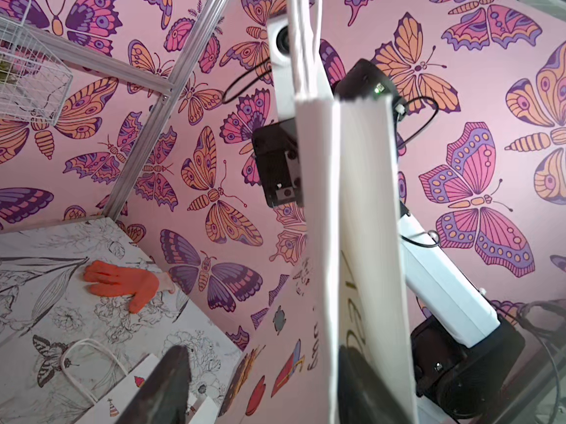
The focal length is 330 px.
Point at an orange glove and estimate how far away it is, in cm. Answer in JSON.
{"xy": [113, 280], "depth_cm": 75.3}
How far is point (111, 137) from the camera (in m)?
0.848
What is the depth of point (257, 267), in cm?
83.8
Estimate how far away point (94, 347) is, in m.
0.606
